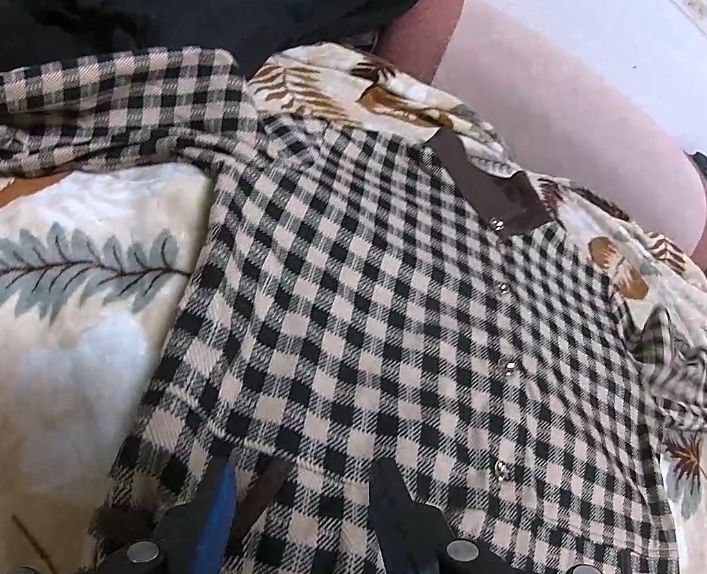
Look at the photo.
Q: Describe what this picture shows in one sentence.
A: A black and beige checkered shirt with a dark collar lies spread out on a cream leaf-print blanket, with dark gripper jaws at the bottom edge.
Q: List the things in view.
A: Checkered shirt, leaf-print blanket, gripper jaws, smooth pale pink shape, black item at the top
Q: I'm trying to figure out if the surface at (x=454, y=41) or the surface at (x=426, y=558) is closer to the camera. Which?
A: The surface at (x=426, y=558)
